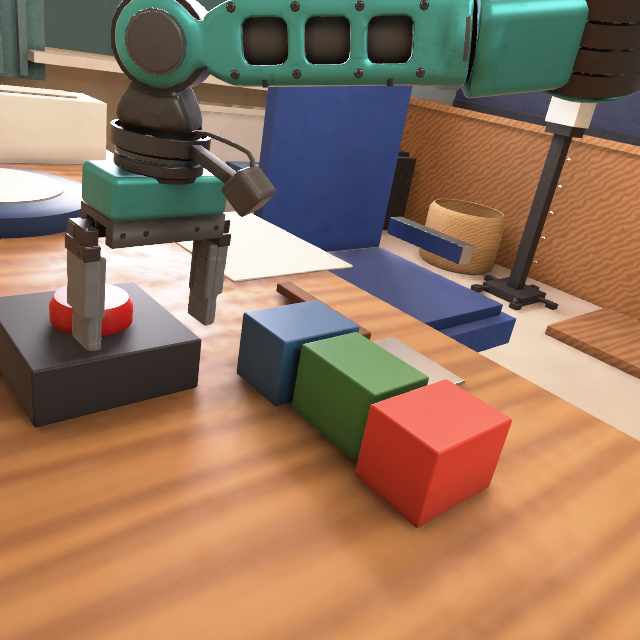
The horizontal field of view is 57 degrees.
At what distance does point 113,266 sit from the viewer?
767mm

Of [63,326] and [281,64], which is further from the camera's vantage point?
[63,326]

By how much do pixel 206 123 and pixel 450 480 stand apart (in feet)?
12.772

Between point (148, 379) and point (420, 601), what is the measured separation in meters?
0.275

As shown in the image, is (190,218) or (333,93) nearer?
(190,218)

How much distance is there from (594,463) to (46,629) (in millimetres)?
448

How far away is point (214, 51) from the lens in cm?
37.3

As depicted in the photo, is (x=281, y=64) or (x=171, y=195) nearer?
(x=281, y=64)

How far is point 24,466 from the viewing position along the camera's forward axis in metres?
0.408

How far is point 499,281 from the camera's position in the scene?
11.237 feet

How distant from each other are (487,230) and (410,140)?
120.1 cm

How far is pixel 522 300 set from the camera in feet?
10.533

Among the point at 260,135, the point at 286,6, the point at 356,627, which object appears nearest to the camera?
the point at 356,627

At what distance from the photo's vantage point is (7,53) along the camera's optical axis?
3084 mm

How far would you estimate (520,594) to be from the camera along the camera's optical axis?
0.375 metres

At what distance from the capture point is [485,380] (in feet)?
2.103

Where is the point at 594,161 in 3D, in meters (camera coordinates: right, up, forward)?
(1.567, 0.905, 3.357)

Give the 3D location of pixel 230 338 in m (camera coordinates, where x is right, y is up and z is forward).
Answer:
(-0.097, -0.020, 0.634)

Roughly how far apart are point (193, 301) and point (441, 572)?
29.6 centimetres

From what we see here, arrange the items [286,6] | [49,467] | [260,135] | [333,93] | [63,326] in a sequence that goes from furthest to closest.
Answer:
[260,135]
[333,93]
[63,326]
[49,467]
[286,6]

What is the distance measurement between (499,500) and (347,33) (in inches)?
14.00

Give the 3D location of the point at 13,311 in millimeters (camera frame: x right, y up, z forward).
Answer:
(-263, 7, 505)

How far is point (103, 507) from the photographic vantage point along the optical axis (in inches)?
15.18
